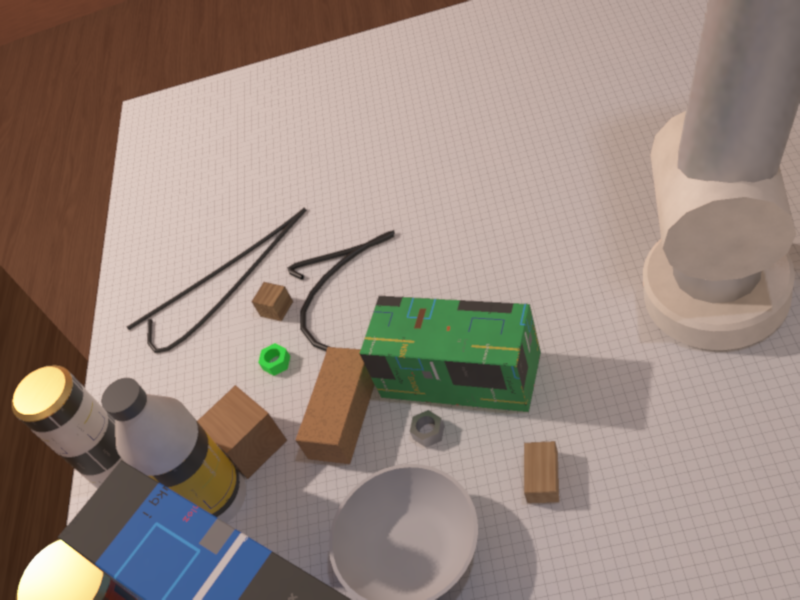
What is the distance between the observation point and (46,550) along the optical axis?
2.203 ft

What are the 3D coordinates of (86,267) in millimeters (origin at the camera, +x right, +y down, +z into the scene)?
(-769, -80, 2230)

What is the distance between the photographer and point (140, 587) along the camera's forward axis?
0.53 metres

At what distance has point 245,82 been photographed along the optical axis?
3.826ft

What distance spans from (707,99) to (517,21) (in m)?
0.55

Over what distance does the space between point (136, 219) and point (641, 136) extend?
1.872 feet

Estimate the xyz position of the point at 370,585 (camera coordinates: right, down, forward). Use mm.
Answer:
(-23, 218, 696)

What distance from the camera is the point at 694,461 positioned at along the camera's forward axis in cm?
70.6

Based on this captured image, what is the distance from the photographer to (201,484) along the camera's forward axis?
72.8cm

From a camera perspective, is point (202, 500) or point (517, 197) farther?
point (517, 197)

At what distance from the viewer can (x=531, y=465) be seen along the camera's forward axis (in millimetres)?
717

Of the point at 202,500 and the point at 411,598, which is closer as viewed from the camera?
the point at 411,598

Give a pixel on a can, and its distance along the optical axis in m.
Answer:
(68, 421), 0.741 m

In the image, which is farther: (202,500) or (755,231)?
(202,500)

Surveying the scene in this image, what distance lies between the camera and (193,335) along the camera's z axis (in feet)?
3.01

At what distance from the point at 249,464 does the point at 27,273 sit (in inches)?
66.84

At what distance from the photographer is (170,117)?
1160mm

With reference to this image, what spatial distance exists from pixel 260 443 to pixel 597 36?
2.003ft
